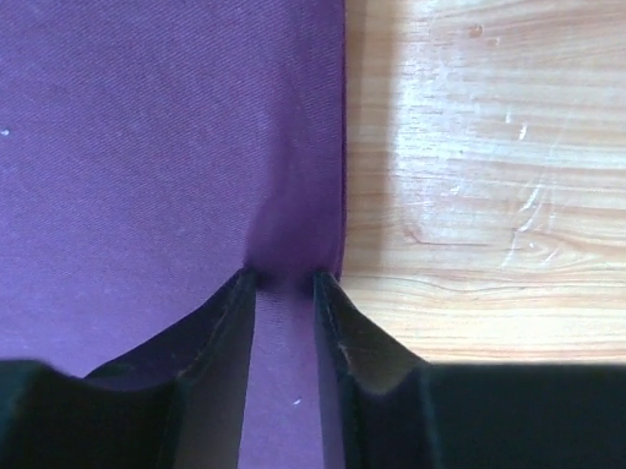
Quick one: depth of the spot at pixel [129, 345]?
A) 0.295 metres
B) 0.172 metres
B)
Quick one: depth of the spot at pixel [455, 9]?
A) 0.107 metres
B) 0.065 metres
A)
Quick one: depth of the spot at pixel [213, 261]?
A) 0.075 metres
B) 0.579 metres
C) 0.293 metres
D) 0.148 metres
D)
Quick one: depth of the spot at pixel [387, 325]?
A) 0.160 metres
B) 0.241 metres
A)
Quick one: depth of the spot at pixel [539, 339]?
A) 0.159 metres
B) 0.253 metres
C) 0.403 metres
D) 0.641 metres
A)
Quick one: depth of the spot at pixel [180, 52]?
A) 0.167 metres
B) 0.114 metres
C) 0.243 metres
B)
